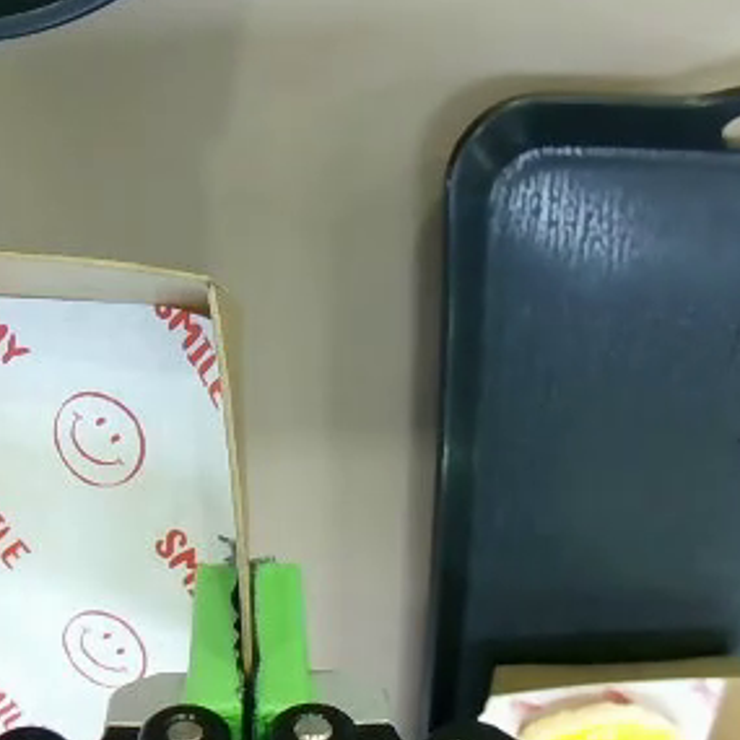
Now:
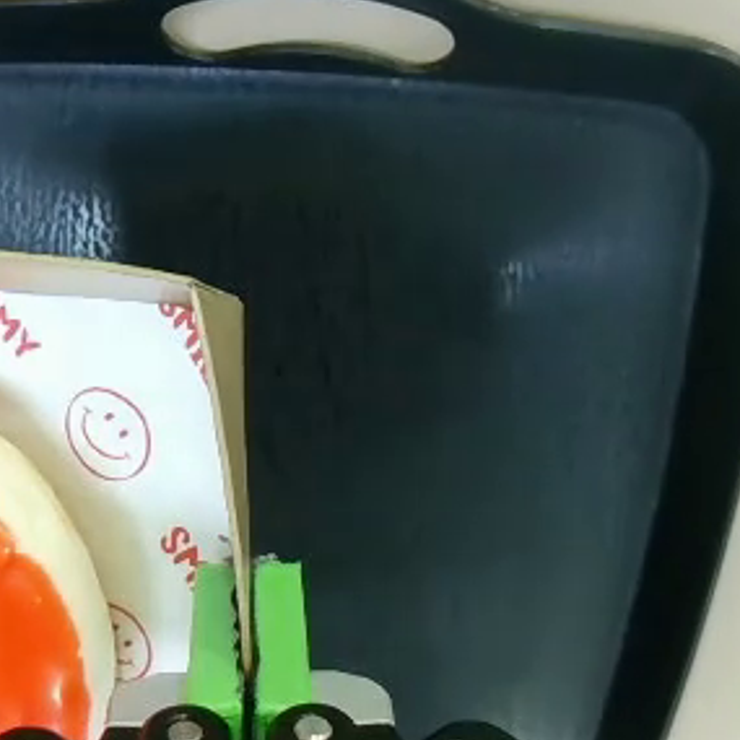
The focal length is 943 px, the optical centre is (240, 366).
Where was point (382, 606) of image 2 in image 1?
out of view
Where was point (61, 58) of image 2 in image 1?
[613, 143]
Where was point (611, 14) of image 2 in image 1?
out of view
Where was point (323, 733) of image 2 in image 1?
on the gripper
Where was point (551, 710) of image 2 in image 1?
out of view
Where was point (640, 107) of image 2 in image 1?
out of view
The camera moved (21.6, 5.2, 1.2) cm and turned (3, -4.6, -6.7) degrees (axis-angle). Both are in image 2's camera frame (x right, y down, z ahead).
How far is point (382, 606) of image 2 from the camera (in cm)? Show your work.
Match in image 1: out of view, so can't triangulate
Depth ≈ 31.4 cm
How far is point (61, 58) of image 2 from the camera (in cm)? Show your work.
Match in image 1: (613, 143)
Lens distortion: too large to triangulate
Depth ≈ 28.2 cm
